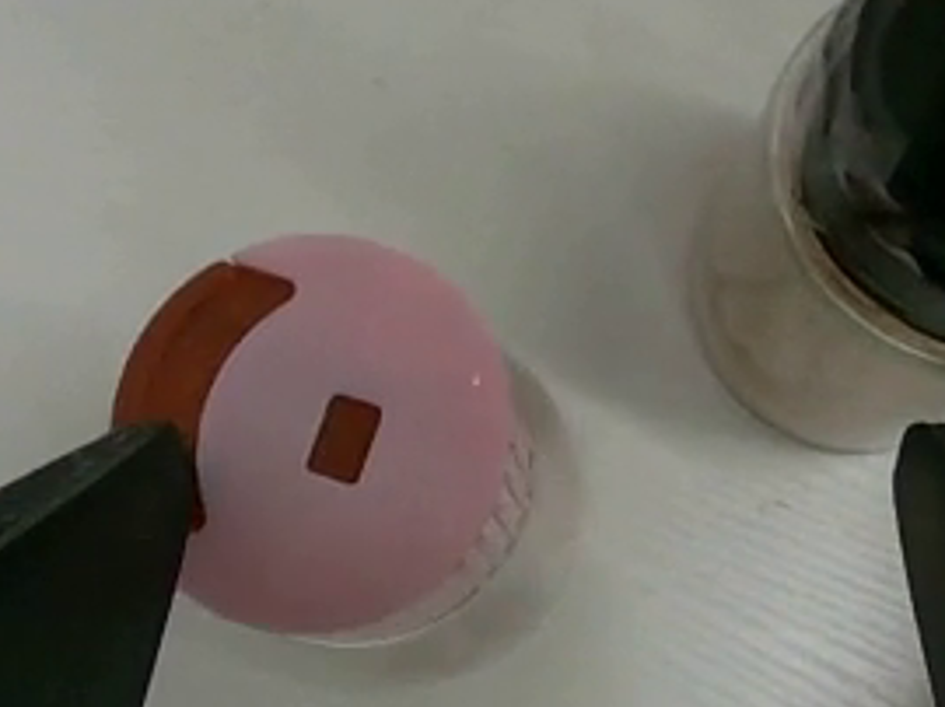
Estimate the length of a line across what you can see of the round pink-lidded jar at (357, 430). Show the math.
True span ~ 3.8 cm
Edge pixels: (199, 493), (512, 369)
Apparent span = sqrt((512 - 199)**2 + (493 - 369)**2) = 337 px
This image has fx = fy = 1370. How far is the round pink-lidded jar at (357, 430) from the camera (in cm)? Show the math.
Depth = focal length * true span / apparent span = 1370 * 3.8 / 337 = 15.4 cm
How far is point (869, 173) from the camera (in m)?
0.170
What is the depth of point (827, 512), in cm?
26.6
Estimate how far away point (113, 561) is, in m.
0.131
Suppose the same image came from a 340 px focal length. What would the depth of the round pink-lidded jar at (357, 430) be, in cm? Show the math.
Depth = focal length * true span / apparent span = 340 * 3.8 / 337 = 3.8 cm
